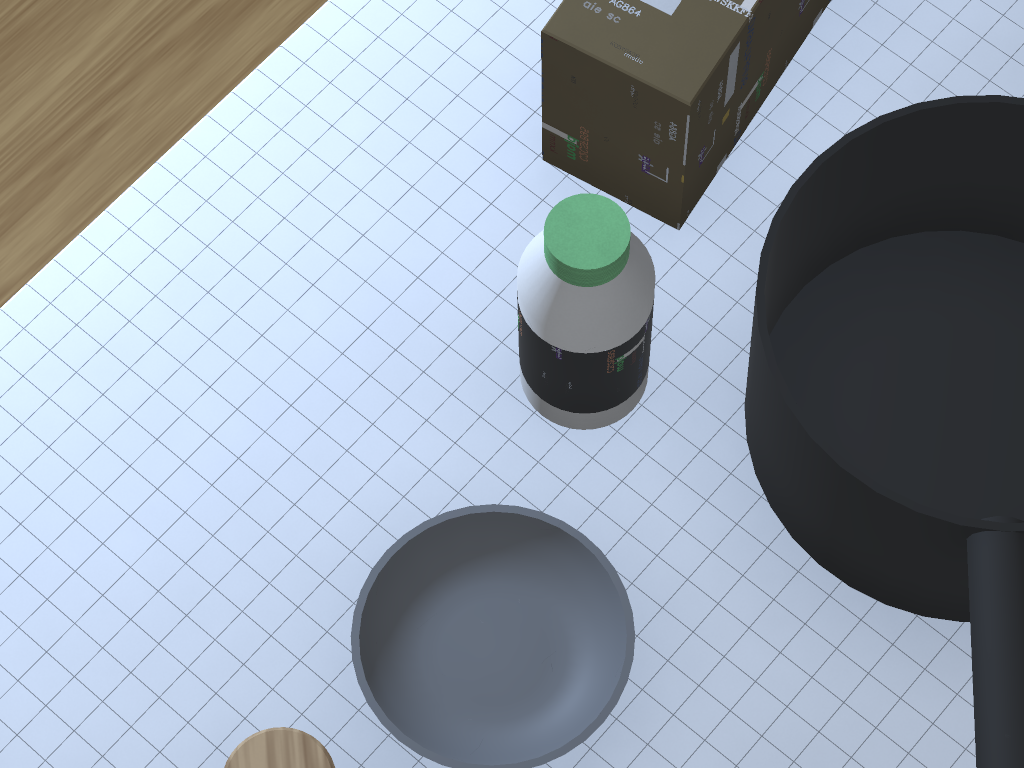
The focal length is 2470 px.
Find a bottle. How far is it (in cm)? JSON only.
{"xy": [585, 314], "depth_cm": 86.6}
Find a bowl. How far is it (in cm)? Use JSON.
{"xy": [492, 638], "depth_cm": 90.3}
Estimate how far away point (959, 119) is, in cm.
90.1
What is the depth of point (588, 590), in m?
0.902
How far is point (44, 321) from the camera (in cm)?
96.6
